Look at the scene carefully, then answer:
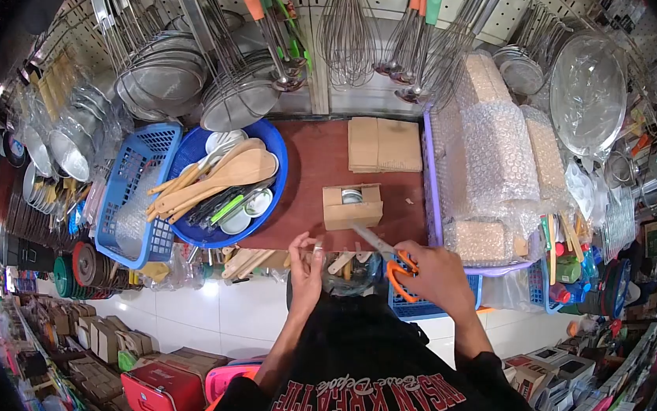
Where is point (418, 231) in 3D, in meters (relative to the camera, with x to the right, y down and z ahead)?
(0.236, 0.069, 0.602)

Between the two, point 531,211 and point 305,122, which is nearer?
point 531,211

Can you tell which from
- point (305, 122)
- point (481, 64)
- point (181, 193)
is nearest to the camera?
point (481, 64)

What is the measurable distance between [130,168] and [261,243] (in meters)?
0.582

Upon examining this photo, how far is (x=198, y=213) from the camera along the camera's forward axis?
56.4cm

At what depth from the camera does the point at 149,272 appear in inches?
33.71

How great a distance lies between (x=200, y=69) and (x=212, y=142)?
0.294 m

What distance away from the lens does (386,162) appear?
2.097ft

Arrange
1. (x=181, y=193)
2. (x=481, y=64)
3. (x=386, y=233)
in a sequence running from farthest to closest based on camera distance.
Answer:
(x=386, y=233) → (x=181, y=193) → (x=481, y=64)

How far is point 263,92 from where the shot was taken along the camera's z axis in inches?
15.42

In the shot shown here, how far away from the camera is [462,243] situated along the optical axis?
0.427 m

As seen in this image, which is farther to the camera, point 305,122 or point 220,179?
point 305,122

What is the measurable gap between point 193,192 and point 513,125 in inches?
25.85

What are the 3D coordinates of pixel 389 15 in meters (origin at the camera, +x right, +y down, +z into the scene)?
(0.112, -0.368, 0.349)

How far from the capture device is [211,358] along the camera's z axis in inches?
47.11

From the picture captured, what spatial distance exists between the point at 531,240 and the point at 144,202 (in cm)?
111.1

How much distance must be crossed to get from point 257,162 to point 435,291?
19.43 inches

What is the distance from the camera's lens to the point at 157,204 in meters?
0.456

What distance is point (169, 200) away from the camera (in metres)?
0.474

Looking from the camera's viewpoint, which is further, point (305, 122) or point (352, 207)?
point (305, 122)

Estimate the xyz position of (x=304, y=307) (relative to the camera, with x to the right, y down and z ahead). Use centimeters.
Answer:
(-4.3, 17.7, 39.5)

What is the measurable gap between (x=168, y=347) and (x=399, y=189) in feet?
5.955

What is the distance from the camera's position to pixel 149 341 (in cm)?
124.1
